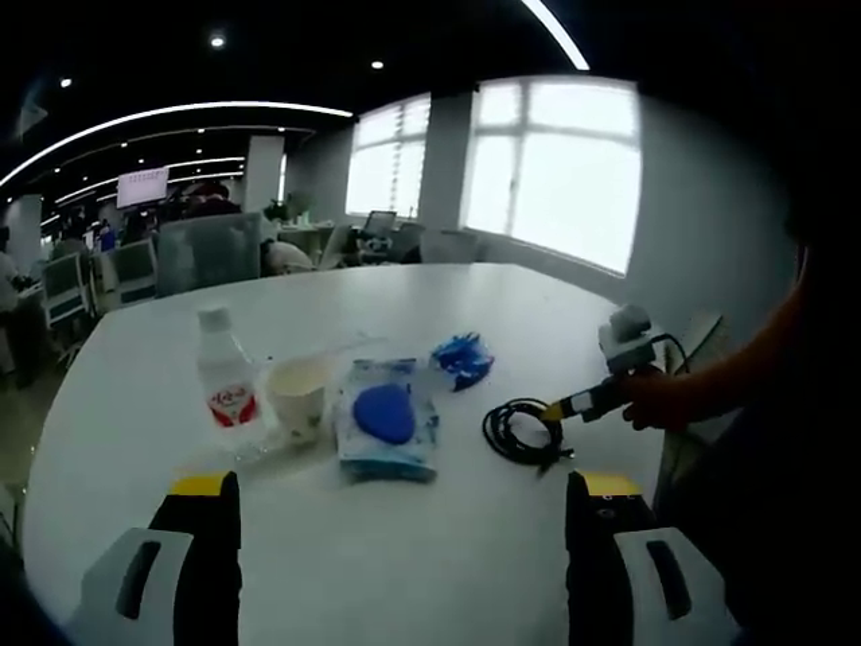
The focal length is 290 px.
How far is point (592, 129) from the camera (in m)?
1.608
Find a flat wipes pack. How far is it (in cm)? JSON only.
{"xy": [386, 458], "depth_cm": 29.3}
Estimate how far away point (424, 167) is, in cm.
307.1
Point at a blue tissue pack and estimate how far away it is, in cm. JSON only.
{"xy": [464, 357], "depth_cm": 51.1}
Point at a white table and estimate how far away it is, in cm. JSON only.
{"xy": [471, 303], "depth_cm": 80.1}
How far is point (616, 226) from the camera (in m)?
1.765
